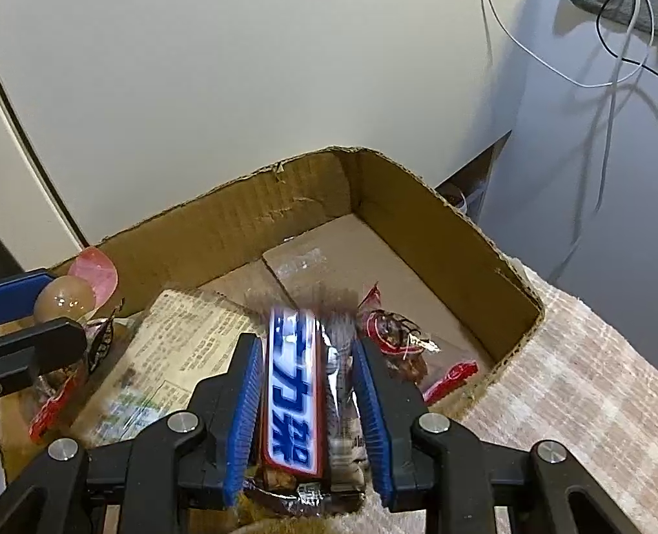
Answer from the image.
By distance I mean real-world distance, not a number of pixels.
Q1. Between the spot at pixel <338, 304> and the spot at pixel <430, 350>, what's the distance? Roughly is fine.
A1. My estimate is 7 cm.

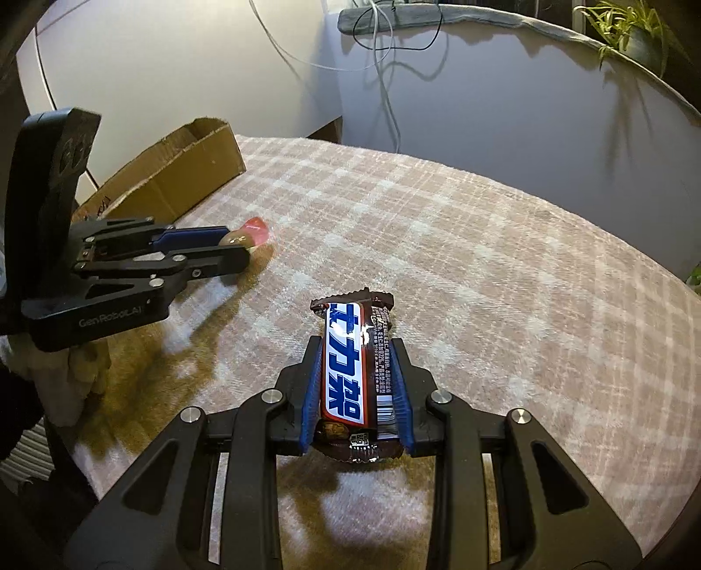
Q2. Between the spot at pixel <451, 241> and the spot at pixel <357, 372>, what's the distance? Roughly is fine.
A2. My estimate is 12 cm.

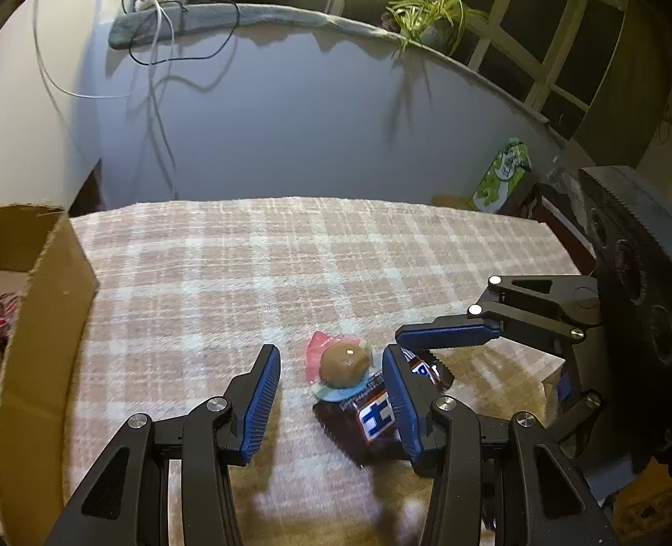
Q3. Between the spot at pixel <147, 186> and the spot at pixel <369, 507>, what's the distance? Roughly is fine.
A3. My estimate is 72 cm.

